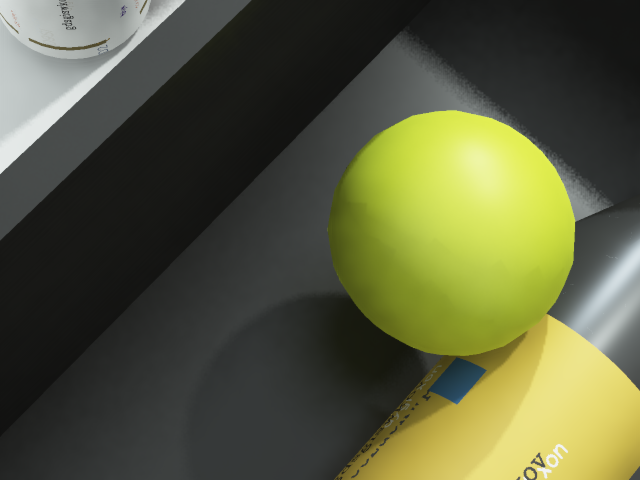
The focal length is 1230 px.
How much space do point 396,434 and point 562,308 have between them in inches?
2.74

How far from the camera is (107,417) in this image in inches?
18.02

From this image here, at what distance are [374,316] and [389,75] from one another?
14.6cm

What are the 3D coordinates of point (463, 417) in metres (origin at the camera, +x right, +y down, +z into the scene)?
(0.047, 0.058, 0.398)

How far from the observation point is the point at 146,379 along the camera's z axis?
0.463 m

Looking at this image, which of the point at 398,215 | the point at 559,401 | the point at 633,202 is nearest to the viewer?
the point at 398,215

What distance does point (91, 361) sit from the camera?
1.519 ft

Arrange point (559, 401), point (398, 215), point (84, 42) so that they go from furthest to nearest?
point (84, 42) > point (559, 401) > point (398, 215)

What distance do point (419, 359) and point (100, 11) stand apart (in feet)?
0.589

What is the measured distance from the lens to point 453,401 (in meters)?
0.404

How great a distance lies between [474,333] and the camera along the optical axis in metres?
0.377

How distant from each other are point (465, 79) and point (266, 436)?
0.169 meters

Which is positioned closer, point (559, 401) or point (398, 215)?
point (398, 215)

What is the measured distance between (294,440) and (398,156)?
0.450 ft

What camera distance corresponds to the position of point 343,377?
46.9 centimetres

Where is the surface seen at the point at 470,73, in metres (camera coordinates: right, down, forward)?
(0.062, -0.069, 0.509)

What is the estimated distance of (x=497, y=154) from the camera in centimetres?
37.1

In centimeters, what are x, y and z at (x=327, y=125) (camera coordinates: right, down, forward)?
(0.3, -4.6, 49.7)

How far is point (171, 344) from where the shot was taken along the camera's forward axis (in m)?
0.467

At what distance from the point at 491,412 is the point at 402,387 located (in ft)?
0.255

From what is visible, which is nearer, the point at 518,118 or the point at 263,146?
the point at 263,146

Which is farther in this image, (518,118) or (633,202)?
(518,118)

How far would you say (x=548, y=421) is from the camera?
1.293ft
